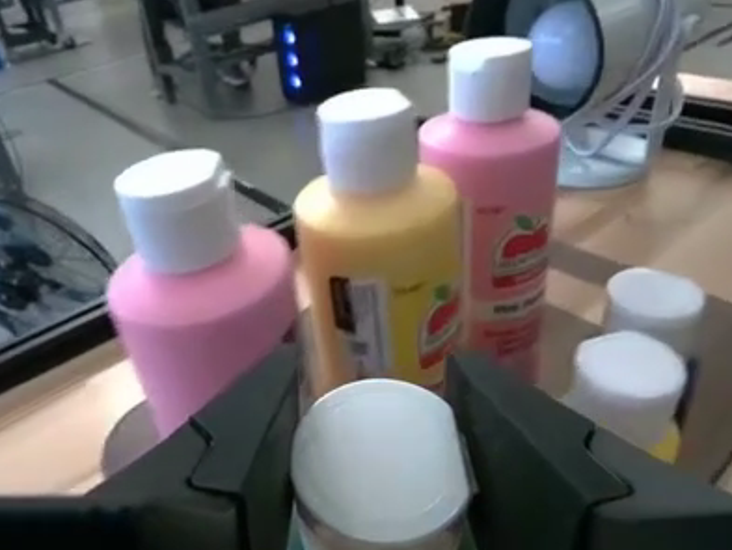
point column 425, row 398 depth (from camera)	3.7 inches
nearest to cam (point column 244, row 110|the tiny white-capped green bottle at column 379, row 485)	The tiny white-capped green bottle at column 379, row 485
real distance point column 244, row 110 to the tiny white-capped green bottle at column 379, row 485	144.1 inches
